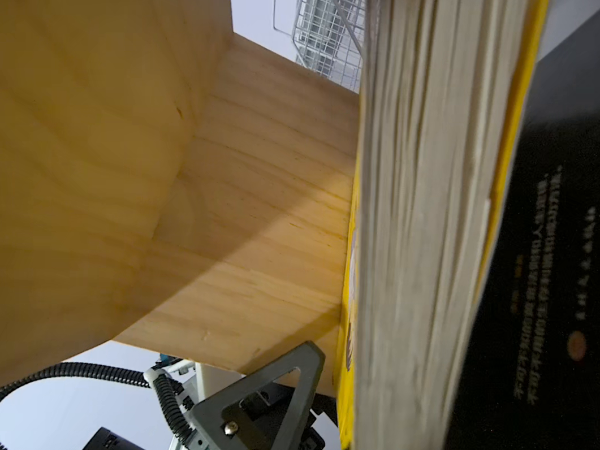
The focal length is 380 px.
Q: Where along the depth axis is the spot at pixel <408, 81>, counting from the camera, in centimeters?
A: Close to 6.1 centimeters.
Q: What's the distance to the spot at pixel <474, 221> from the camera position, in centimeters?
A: The camera is 5.9 centimeters from the spot at pixel <474, 221>.
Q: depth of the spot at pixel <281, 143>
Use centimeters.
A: Depth: 27.7 centimeters.
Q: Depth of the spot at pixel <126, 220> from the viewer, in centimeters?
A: 21.2 centimeters or so.
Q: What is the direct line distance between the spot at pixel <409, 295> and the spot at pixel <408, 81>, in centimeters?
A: ~3.3 centimeters
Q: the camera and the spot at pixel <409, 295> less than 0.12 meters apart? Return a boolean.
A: true
